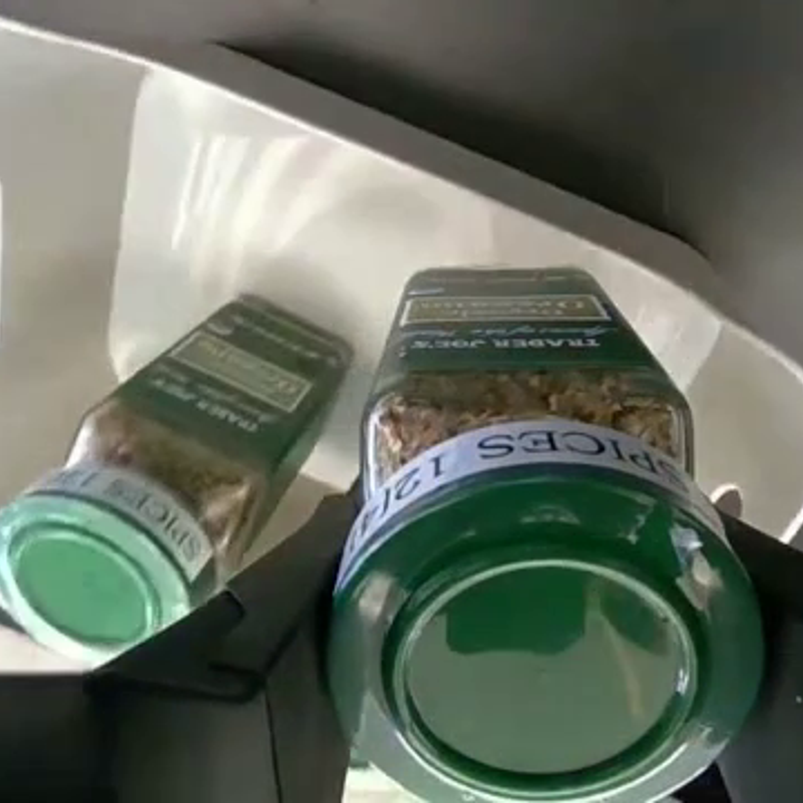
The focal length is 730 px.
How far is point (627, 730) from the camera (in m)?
0.074
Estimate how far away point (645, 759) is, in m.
0.073
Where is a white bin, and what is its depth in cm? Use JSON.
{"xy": [208, 186], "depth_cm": 21.2}
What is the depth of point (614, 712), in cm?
7.3
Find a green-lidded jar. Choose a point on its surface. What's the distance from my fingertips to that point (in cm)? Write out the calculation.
Where the fingertips would meet: pixel (513, 535), depth ≈ 11.0 cm
Green-lidded jar: pixel (114, 545), depth ≈ 13.8 cm
Ahead = object depth - fingertip depth = 13.8 - 11.0 = 2.8 cm
Right of the fingertips ≈ -7.4 cm
Down from the fingertips ≈ 0.7 cm
Straight-line distance = √(ahead² + right² + down²) = √(2.8² + (-7.4)² + 0.7²) = 7.9 cm
